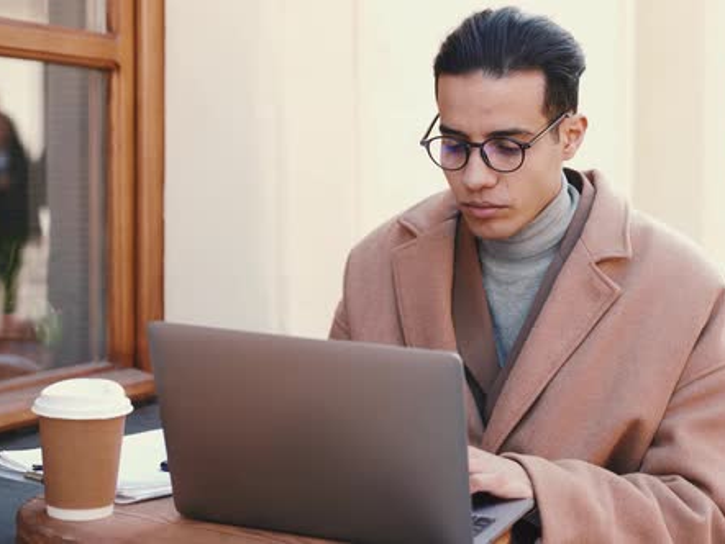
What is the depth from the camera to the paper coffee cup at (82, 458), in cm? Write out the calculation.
Edges: (82, 377), (82, 520)
Physical size across the line of sight ≈ 11.8 cm
Size in the image = 520 − 377 = 143 px
Focal length ≈ 2020 px
Distance from the camera = focal length × physical size / size in the image = 2020 × 11.8 / 143 = 166.7 cm
